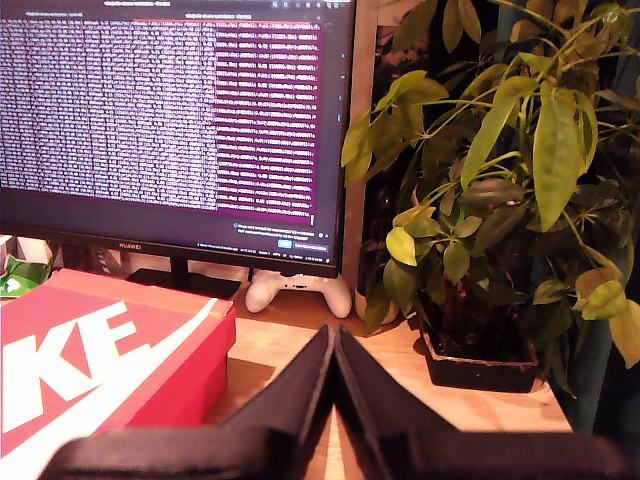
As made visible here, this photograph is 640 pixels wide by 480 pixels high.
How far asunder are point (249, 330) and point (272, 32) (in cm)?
38.1

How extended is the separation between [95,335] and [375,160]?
378 mm

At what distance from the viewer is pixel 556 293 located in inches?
18.26

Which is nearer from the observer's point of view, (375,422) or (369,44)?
(375,422)

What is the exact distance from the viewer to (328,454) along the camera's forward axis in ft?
1.441

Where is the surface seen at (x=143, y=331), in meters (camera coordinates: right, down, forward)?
(-0.173, 0.087, 0.433)

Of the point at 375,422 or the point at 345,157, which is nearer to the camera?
the point at 375,422

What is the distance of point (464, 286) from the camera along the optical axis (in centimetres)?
57.0

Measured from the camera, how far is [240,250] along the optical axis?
567 mm

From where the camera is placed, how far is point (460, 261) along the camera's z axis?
0.468 m

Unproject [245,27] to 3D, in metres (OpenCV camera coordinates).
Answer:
(-0.086, -0.228, 0.489)

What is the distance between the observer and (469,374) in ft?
1.730

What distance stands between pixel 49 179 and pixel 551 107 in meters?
0.594

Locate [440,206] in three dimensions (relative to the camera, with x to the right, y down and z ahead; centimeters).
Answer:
(12.4, -3.6, 49.4)

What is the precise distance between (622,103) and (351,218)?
0.322 metres

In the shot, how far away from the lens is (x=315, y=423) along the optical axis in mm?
90

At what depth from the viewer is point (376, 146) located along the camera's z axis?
551mm

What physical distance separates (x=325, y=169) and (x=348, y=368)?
0.425m

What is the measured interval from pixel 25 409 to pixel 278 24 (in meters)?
0.416

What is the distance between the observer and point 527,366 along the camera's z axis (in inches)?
20.31

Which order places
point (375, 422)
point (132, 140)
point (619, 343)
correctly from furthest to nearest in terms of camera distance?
1. point (132, 140)
2. point (619, 343)
3. point (375, 422)

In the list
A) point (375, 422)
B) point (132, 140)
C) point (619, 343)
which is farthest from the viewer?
point (132, 140)
